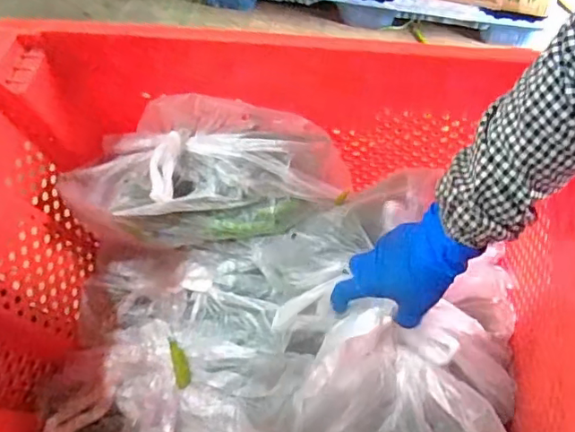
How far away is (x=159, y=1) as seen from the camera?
1800 mm

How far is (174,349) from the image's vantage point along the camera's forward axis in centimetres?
64.6

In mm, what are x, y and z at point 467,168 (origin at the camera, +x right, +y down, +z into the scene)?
(150, -38, 424)

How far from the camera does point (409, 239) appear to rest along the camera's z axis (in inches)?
20.00

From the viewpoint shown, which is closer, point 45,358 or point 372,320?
point 372,320

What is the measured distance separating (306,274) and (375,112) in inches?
7.42

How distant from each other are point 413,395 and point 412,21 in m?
1.328

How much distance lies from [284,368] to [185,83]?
0.324 meters

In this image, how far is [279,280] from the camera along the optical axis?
0.597 m

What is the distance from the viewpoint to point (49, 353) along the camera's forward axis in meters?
0.679

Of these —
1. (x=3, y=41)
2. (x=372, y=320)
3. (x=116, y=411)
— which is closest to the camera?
(x=372, y=320)

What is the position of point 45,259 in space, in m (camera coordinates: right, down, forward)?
(-0.240, 0.039, 0.632)

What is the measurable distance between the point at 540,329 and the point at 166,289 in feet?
1.341

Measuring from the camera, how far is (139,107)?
0.653 metres

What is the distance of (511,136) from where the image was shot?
0.378 metres

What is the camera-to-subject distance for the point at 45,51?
583 mm

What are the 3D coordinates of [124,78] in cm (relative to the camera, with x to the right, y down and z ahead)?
(-16.9, -15.2, 61.6)

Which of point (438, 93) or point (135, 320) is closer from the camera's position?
point (438, 93)

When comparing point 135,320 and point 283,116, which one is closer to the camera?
point 283,116

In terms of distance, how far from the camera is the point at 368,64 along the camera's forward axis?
517mm

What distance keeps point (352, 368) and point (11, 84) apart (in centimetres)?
42.8

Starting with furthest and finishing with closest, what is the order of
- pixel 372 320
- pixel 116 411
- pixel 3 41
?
pixel 116 411 > pixel 3 41 > pixel 372 320

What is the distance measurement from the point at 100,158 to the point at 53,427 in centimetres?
27.8
